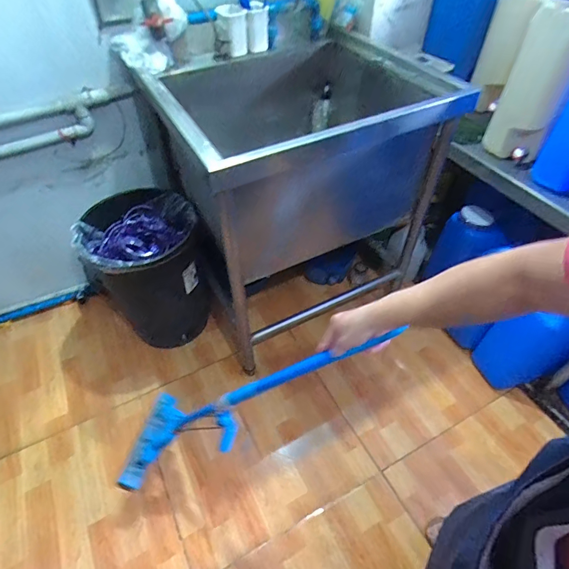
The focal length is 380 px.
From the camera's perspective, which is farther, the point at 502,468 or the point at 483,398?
the point at 483,398

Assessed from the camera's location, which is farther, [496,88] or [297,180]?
[496,88]

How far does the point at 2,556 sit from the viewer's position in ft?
3.637

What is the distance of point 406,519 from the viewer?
45.57 inches

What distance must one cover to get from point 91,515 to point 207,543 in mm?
384

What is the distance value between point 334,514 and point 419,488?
0.290 metres

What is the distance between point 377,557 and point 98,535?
2.693ft

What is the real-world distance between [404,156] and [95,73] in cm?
99.3

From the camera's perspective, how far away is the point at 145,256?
1.153 metres

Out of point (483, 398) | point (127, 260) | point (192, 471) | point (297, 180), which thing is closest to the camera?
point (297, 180)

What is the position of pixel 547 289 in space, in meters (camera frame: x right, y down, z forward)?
(0.273, 0.005, 0.396)

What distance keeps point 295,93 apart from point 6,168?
41.58 inches

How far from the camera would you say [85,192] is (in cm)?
149.8

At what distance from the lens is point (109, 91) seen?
1246mm

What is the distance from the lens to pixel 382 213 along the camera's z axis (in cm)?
141.4

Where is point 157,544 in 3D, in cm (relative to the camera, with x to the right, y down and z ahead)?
(-37.0, 75.8, 111.2)

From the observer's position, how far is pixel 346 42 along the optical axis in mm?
1282

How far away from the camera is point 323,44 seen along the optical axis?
50.24 inches

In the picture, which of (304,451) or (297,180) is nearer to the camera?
(297,180)

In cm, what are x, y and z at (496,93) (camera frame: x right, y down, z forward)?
(77.7, -70.0, 140.2)

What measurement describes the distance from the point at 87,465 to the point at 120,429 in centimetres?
14.3

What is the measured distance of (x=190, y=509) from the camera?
1182 millimetres

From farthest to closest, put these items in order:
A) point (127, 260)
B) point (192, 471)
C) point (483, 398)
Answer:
point (483, 398)
point (192, 471)
point (127, 260)
